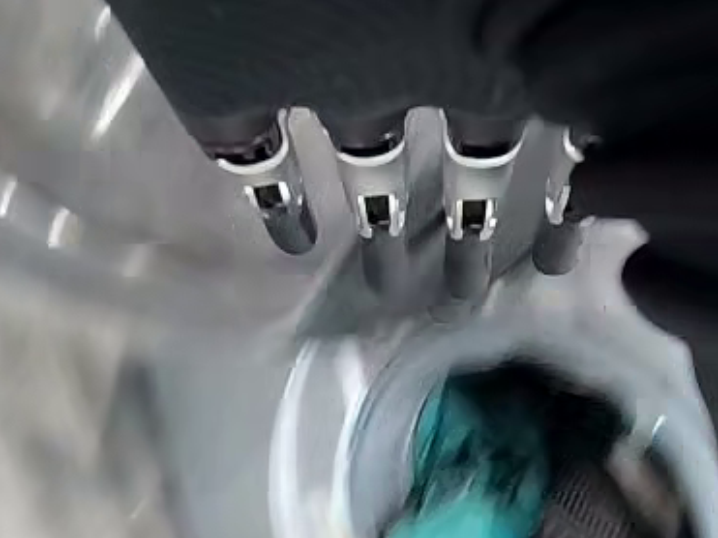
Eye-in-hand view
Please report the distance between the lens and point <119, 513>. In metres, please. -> Estimated at 0.606 m.
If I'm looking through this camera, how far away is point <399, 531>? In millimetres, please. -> Somewhere near 542 mm.
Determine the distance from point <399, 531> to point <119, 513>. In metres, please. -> Roughly 0.283 m in a straight line.
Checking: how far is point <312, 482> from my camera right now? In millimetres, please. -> It's about 587 mm away.
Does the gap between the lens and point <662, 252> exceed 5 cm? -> yes
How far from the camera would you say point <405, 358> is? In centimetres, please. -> That's 53.5 cm.
